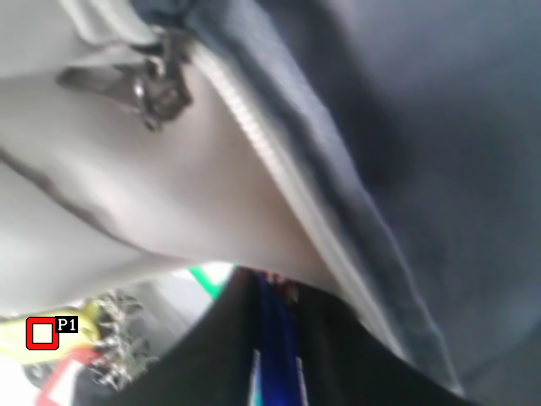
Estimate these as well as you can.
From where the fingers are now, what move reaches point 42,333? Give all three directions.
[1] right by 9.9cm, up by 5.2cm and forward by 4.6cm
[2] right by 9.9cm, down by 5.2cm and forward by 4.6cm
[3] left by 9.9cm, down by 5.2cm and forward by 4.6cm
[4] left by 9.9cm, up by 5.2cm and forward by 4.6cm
[3]
